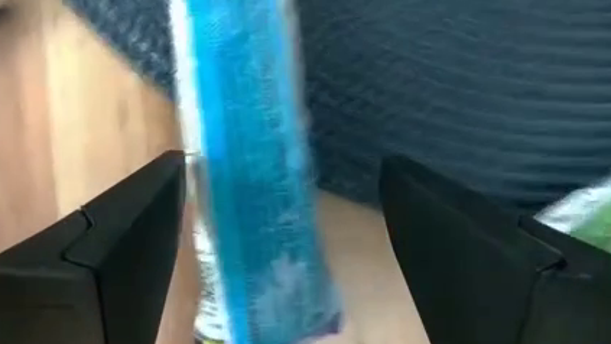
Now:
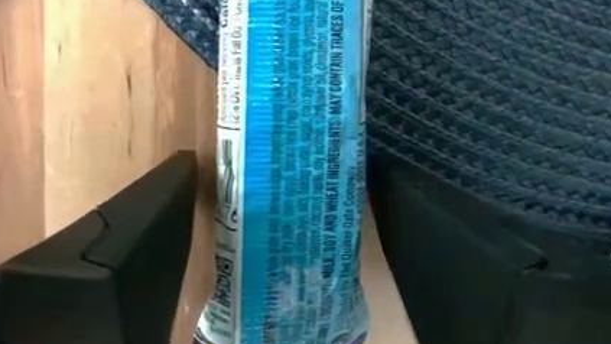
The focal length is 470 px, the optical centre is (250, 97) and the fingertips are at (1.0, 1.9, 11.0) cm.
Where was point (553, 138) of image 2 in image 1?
[467, 136]
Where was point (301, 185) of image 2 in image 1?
[258, 190]
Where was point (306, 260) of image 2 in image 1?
[273, 252]
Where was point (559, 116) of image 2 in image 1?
[469, 117]
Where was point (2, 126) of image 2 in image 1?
[19, 163]
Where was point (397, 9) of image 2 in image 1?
[322, 38]
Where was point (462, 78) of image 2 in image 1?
[384, 92]
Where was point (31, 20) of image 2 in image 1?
[35, 72]
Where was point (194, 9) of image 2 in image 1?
[151, 53]
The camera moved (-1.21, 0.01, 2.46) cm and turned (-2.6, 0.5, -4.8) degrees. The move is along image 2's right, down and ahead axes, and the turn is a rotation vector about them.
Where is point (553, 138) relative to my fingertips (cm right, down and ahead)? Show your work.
Match in image 1: (467, 136)
Lens distortion: small
With the camera's turn undone = (467, 136) rotated by (2.6, -0.5, 4.8) degrees = (458, 132)
Disparity in x = 458 - 553 = -95 px
Pixels from centre = 458 - 250 = 208 px
Depth = (focal length * move right - pixels from centre * move ahead) / disparity = (470 * (-1.21) - 208 * 2.46) / (-95) = (-568.7 - 511.68) / (-95) = -1080.38 / (-95) = 11.4 cm
Right of the camera: about 7.5 cm
Down from the camera: about 1.0 cm
Offset = (right, down, depth) - fingertips = (7.5, 1.0, 11.4) - (1.0, 1.9, 11.0) = (6.5, -0.9, 0.4) cm
Between the fingers? no
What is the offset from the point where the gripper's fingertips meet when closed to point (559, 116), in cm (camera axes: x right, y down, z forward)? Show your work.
Match in image 1: (469, 117)
Lens distortion: small
With the camera's turn undone = (469, 117) rotated by (2.6, -0.5, 4.8) degrees = (462, 114)
Disparity in x = 462 - 559 = -97 px
Pixels from centre = 462 - 250 = 212 px
Depth = (focal length * move right - pixels from centre * move ahead) / disparity = (470 * (-1.21) - 212 * 2.46) / (-97) = (-568.7 - 521.52) / (-97) = -1090.22 / (-97) = 11.2 cm
Right of the camera = (x - centre x) * depth / focal length = (559 - 250) * 11.2 / 470 = 7.4 cm
Down from the camera = (y - centre y) * depth / focal length = (116 - 97) * 11.2 / 470 = 0.5 cm
Offset = (right, down, depth) - fingertips = (7.4, 0.5, 11.2) - (1.0, 1.9, 11.0) = (6.4, -1.4, 0.2) cm
Between the fingers? no
